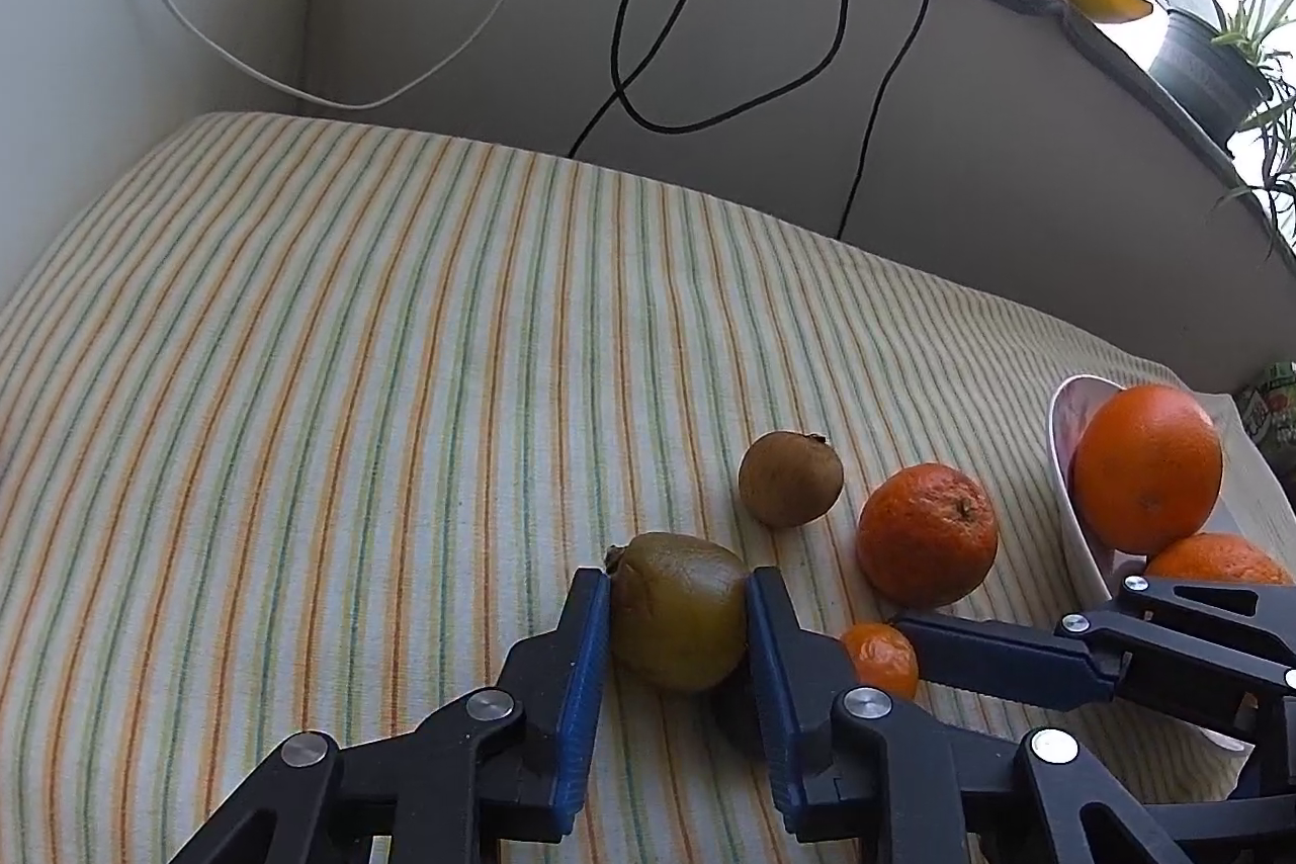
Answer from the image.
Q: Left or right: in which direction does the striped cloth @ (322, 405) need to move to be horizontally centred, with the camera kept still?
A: right
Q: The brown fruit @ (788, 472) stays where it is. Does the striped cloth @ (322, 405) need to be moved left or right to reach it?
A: right
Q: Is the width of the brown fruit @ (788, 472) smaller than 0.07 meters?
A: yes
